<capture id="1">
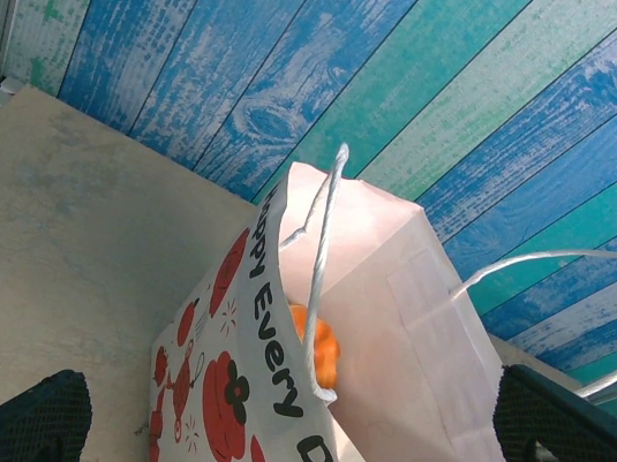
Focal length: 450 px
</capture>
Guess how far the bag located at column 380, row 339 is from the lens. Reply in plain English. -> It's about 337 mm away.
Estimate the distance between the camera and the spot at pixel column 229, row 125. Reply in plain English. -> Depth: 576 mm.
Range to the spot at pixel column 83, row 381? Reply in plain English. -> It's about 92 mm away.
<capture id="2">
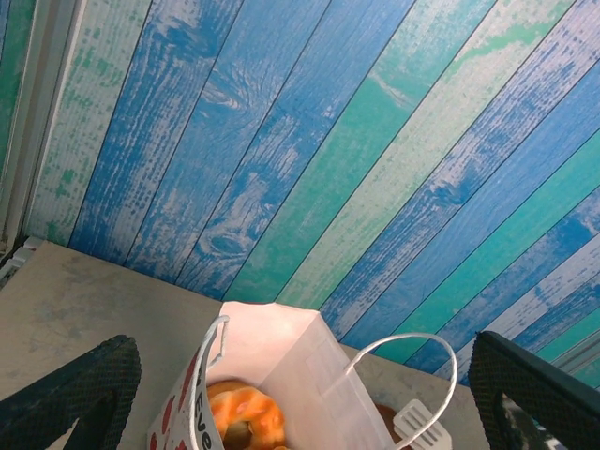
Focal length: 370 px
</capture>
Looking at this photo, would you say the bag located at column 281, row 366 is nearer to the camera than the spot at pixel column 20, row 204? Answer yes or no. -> yes
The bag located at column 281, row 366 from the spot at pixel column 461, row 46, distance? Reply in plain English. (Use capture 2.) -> 492 mm or so.
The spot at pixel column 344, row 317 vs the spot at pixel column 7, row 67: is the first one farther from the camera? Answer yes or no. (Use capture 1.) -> no
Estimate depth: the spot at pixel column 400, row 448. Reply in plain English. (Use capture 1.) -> Close to 306 mm.
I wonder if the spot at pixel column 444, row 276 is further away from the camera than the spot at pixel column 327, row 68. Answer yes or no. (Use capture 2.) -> yes
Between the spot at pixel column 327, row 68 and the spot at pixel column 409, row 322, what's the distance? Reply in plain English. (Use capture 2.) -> About 564 mm.
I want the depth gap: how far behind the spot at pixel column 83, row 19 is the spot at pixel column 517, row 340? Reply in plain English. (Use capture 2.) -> Approximately 425 mm.
